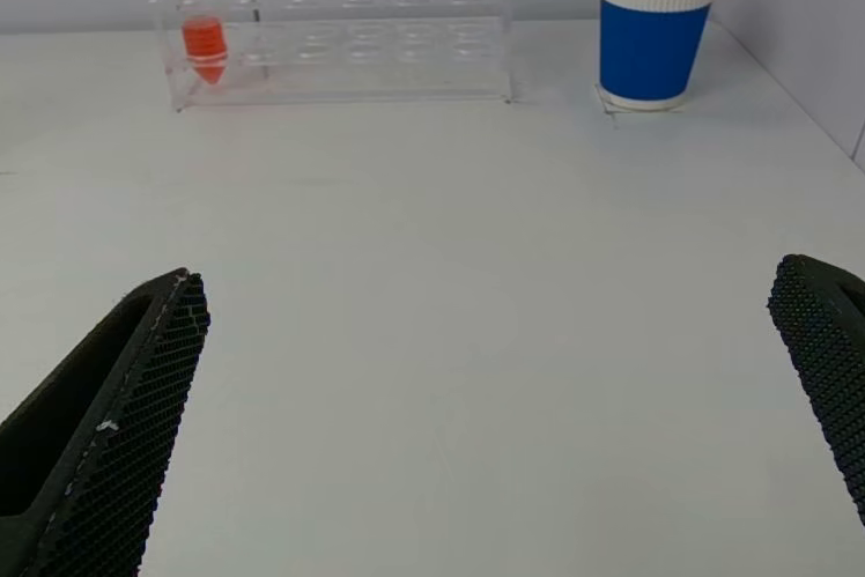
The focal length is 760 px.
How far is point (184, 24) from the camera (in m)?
0.502
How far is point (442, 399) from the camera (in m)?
0.301
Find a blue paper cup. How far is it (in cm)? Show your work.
Position in the image: (653, 2)
Endpoints: (600, 26), (703, 26)
Apparent size = 703 - 600 = 103 px
Actual size: about 6.3 cm
Depth = focal length * actual size / apparent size = 760 * 6.3 / 103 = 46.5 cm
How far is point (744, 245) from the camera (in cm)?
38.1
